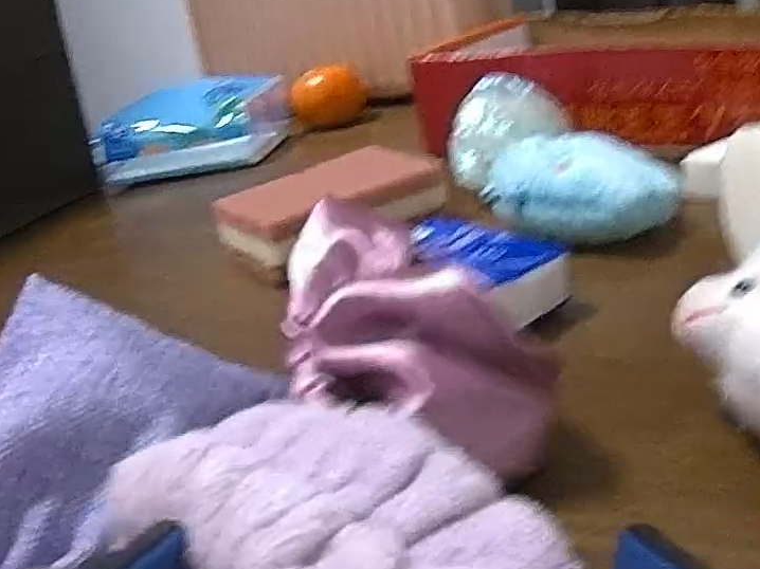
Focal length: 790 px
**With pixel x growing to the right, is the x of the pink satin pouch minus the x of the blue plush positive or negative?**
negative

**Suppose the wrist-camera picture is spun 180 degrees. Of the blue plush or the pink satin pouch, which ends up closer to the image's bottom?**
the blue plush

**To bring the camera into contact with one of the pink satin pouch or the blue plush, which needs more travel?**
the blue plush

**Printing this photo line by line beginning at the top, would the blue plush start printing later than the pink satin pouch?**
no

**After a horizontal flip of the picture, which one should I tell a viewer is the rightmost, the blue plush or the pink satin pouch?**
the pink satin pouch

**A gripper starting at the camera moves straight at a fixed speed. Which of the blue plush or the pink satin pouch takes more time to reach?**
the blue plush

